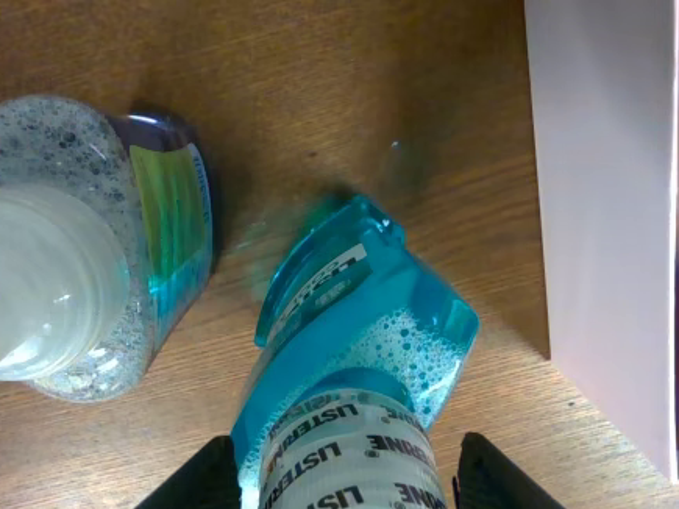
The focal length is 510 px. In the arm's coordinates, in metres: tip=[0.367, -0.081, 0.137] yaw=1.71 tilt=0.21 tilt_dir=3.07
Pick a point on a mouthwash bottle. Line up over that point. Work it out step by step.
Mouthwash bottle: pixel (367, 325)
Spot straight below the gripper: (337, 274)
Gap right in the image: about 0.005 m
Gap up in the image: about 0.020 m (as if seen from straight overhead; perspective puts the point's pixel below the landing spot)
Image right, in the arm's axes = (cos(yaw), sin(yaw)) = (cos(1.71), sin(1.71)) = (-0.139, 0.990)
Image up, in the arm's axes = (-sin(yaw), cos(yaw)) = (-0.990, -0.139)
Move = gap right * image right + gap up * image up = 0.005 * (-0.139, 0.990) + 0.020 * (-0.990, -0.139) = (-0.020, 0.002) m
New position = tip + move = (0.367, -0.081) + (-0.020, 0.002) = (0.347, -0.079) m
Length of the move = sqrt((-0.020)^2 + 0.002^2) = 0.02010 m
Already lined up (within 0.02 m)? 0.02010 >= 0.02, so no
